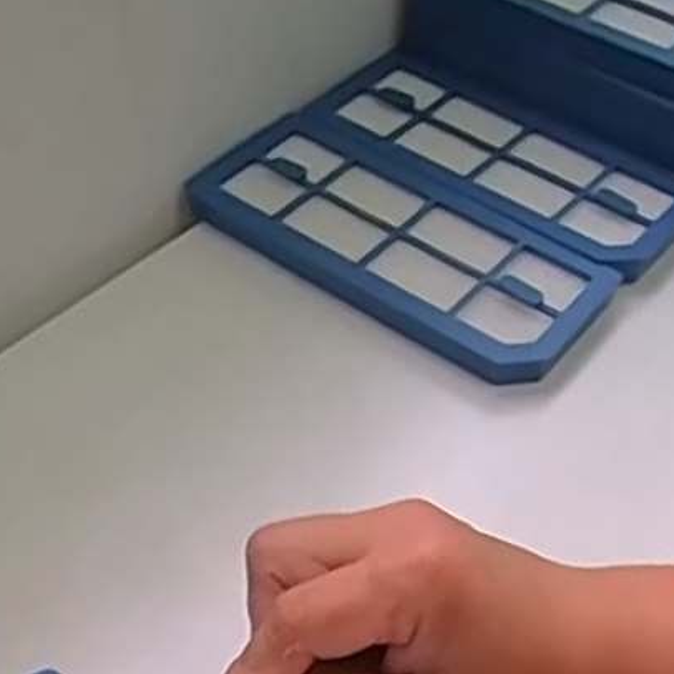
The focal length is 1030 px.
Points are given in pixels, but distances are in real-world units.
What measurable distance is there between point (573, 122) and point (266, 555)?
1.242ft

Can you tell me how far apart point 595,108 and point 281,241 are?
0.192 m

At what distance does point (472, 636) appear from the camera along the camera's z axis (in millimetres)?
263

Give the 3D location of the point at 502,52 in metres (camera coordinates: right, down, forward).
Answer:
(0.094, -0.159, 0.588)

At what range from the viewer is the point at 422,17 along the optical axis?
0.609m

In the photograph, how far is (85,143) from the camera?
0.471 metres

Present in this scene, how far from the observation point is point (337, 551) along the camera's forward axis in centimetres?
27.8

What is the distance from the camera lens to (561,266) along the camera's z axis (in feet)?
1.654

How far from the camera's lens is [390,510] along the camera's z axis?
284 millimetres

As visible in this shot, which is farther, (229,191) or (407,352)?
(229,191)

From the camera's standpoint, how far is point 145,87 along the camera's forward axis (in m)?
0.487

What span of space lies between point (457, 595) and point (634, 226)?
1.047 feet

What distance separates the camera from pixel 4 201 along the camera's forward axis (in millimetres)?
447

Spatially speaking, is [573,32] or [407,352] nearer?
[407,352]

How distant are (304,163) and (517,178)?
11.5 cm

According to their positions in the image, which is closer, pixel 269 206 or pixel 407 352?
pixel 407 352

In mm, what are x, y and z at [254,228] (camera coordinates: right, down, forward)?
(-40, -54, 526)

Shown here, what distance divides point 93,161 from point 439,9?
0.233 metres

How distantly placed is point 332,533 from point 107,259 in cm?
26.4

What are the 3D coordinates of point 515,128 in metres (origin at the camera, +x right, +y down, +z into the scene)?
(0.102, -0.118, 0.591)

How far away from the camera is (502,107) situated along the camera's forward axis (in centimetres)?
60.6
